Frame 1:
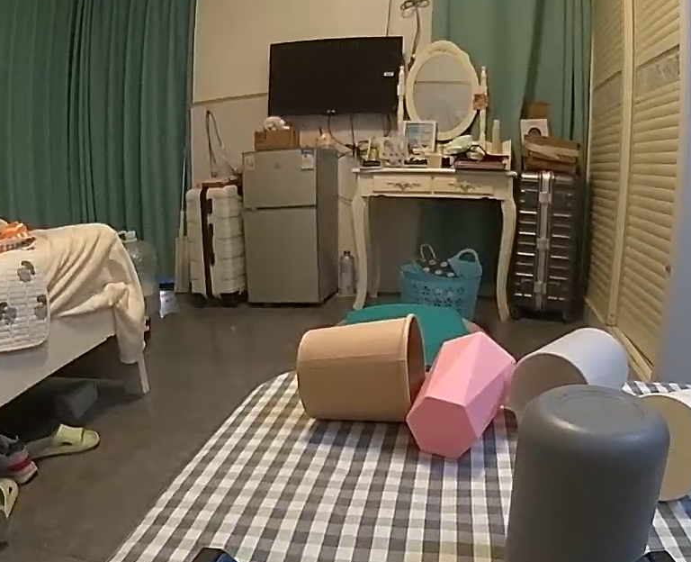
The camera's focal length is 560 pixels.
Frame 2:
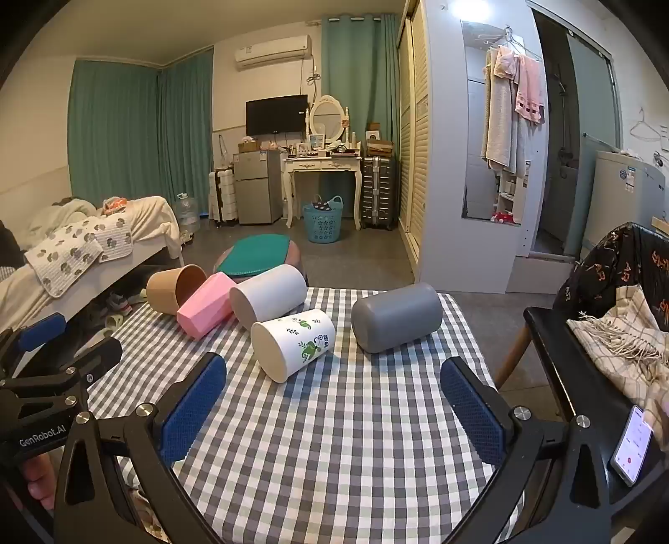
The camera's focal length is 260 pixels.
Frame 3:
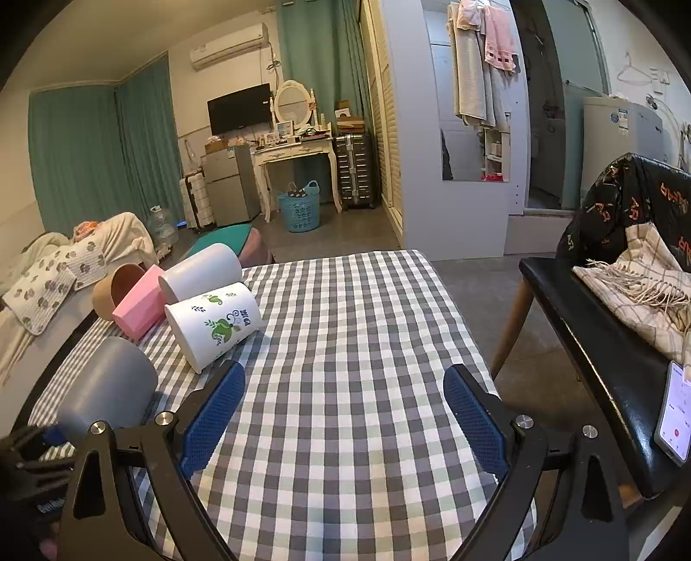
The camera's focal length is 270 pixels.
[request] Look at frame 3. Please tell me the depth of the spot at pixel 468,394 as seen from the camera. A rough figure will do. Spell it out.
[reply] Eight centimetres
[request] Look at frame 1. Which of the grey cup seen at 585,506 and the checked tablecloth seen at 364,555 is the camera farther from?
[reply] The checked tablecloth
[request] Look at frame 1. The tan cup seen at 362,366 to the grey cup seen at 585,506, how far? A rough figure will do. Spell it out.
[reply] Twenty-three centimetres
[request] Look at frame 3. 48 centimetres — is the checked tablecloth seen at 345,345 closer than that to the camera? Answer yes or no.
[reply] Yes
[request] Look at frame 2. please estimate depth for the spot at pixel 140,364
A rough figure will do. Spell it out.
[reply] Twenty-seven centimetres
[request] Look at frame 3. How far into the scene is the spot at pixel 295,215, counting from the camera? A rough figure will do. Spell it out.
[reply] One hundred ninety-five centimetres
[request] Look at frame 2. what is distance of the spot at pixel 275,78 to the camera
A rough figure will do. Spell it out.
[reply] Two hundred nineteen centimetres
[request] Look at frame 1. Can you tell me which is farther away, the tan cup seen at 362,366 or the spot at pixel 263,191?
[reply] The spot at pixel 263,191
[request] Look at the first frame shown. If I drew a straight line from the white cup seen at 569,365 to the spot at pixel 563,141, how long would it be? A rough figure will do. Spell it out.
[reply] Two hundred thirty-five centimetres
